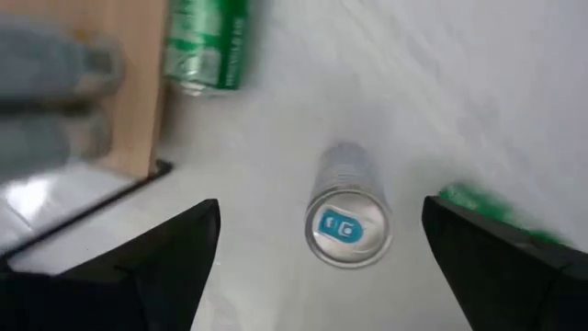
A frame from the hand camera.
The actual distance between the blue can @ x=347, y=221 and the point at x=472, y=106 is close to 18.2 cm.
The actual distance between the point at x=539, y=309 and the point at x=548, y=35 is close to 27.7 cm.
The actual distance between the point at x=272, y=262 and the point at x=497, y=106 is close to 27.5 cm.
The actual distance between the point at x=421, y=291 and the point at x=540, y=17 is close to 27.7 cm.
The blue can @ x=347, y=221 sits 17.2 cm from the camera.
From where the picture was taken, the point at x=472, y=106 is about 26.4 cm away.
